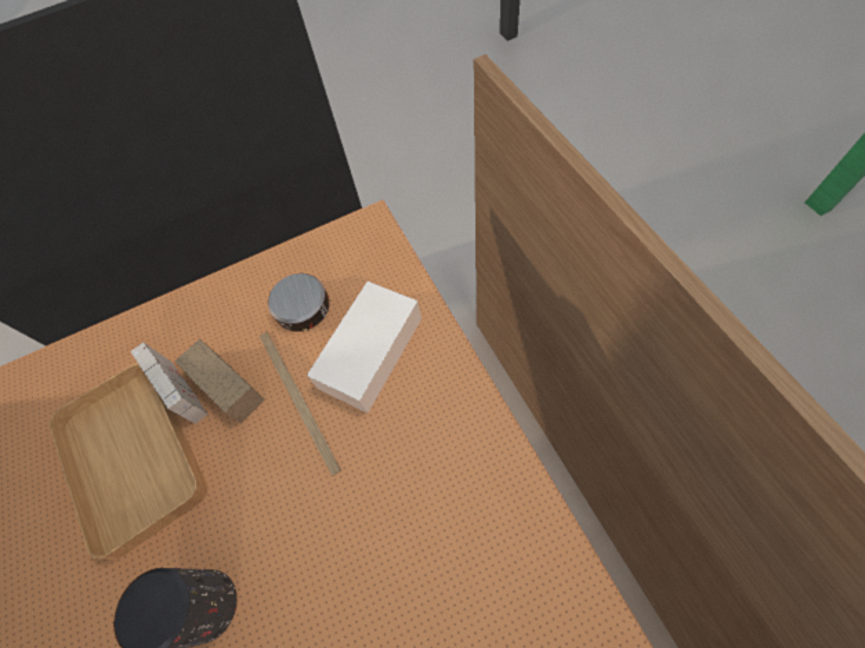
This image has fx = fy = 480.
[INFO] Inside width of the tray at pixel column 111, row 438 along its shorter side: 13.7 cm
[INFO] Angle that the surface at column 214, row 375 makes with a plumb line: 90°
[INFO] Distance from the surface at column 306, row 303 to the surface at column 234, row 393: 15.7 cm
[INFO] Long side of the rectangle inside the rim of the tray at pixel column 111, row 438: 21.9 cm
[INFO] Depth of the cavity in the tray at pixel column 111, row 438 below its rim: 2.6 cm
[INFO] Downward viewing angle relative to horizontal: 61°
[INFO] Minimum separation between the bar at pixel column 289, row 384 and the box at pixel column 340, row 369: 2.3 cm
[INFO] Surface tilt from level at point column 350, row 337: 0°
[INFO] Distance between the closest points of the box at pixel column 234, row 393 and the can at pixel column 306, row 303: 9.0 cm
